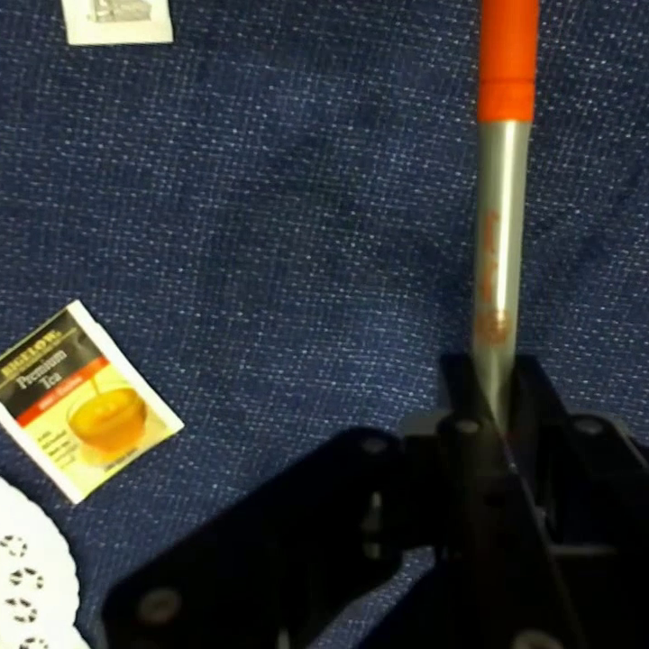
The 3D distance between the table near (289, 226) and the tea packet near (75, 401) comes to 0.107 m.
The true width of the tea packet near (75, 401) is 0.062 m.
The tea packet near (75, 401) lies at roughly 0.253 m from the camera.
